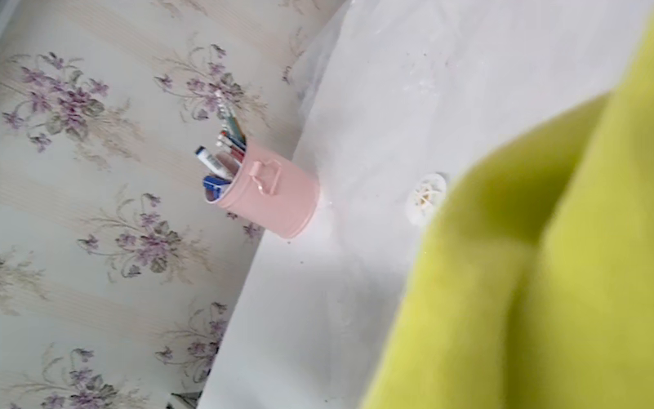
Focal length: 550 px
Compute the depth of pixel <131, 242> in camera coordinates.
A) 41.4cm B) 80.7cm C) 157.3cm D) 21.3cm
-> B
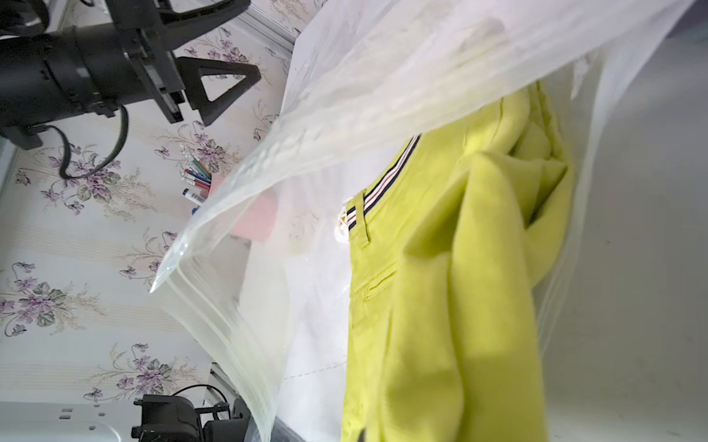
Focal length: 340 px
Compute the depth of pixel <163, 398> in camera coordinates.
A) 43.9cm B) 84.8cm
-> A
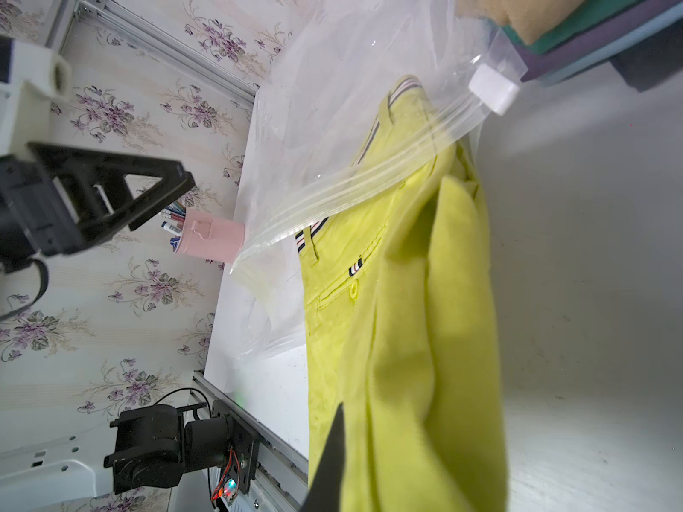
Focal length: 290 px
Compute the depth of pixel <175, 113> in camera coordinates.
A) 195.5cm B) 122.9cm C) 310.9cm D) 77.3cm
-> D
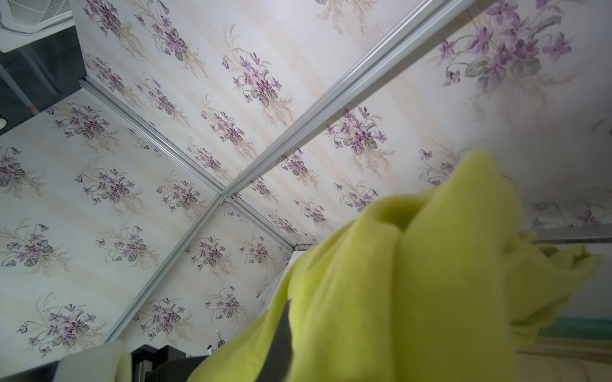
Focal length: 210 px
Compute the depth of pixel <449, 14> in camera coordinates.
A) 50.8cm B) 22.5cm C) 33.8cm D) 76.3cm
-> B
